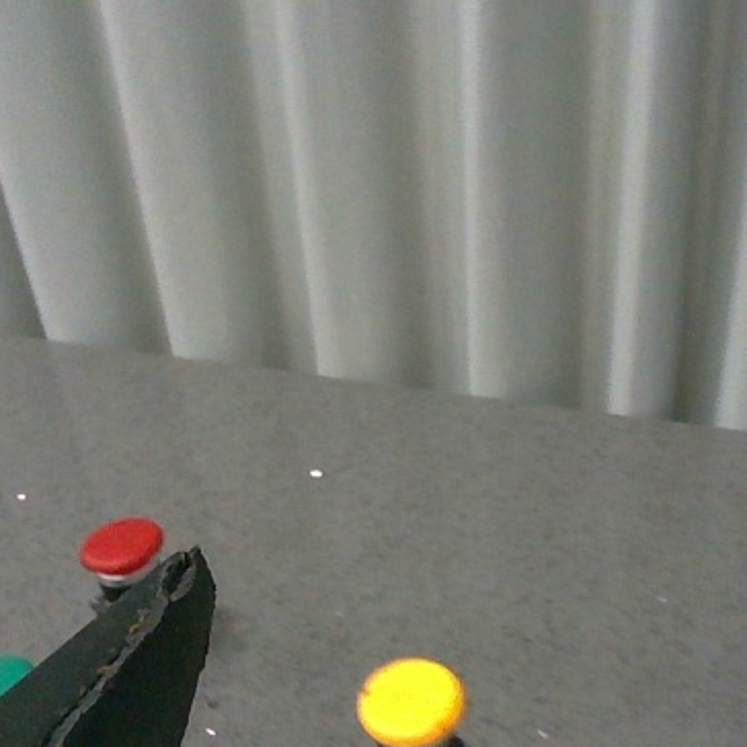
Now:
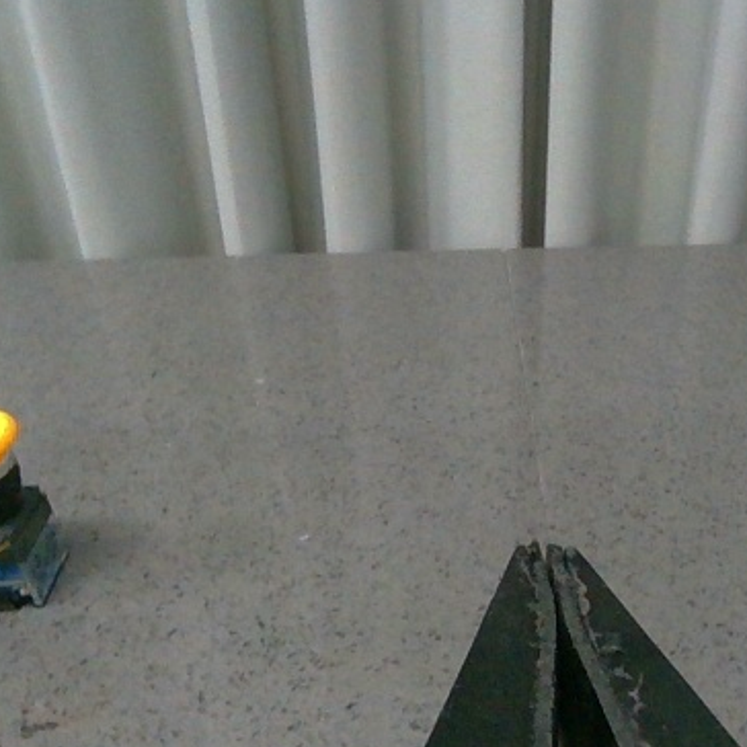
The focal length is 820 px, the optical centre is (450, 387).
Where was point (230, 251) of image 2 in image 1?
[614, 407]
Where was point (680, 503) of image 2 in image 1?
out of view
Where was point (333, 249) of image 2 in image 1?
[723, 420]
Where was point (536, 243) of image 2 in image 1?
out of view
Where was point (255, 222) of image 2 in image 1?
[646, 383]
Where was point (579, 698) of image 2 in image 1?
on the gripper
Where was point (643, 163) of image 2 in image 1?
out of view
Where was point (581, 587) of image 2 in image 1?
on the gripper
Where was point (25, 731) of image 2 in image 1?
out of view
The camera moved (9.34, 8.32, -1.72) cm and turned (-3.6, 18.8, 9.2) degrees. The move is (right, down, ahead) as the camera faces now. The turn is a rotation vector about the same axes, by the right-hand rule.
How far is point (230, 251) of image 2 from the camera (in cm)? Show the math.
Match in image 1: (614, 407)
Lens distortion: small
Corrected for the turn = (614, 407) rotated by (3.6, -18.8, -9.2) degrees = (340, 351)
Shift in x = 340 - 230 = 110 px
Pixels from centre = 340 - 450 = -110 px
Depth = (focal length · move right - pixels from centre · move ahead) / shift = (820 · 9.34 - (-110) · (-1.72)) / 110 = (7658.8 - 189.2) / 110 = 7469.6 / 110 = 67.9 cm
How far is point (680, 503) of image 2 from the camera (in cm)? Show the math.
Match in image 1: out of view, so can't triangulate
Depth by eye ≈ 38.6 cm
